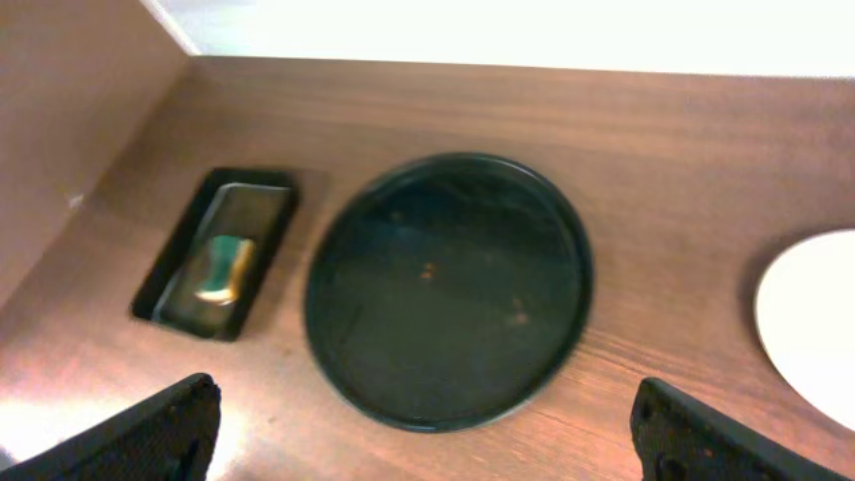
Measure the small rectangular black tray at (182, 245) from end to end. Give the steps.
Real span ~ 27.5 cm
Endpoints: (180, 329), (252, 170)
Span in the image = sqrt((252 - 180)**2 + (329 - 170)**2) = 175 px
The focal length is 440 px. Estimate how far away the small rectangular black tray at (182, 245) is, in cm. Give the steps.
Depth = focal length * real span / span in the image = 440 * 27.5 / 175 = 69.1 cm
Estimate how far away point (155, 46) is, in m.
0.939
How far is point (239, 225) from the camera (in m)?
0.702
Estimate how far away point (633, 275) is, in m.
0.482
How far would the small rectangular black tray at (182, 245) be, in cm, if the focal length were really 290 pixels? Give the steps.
Depth = focal length * real span / span in the image = 290 * 27.5 / 175 = 45.6 cm
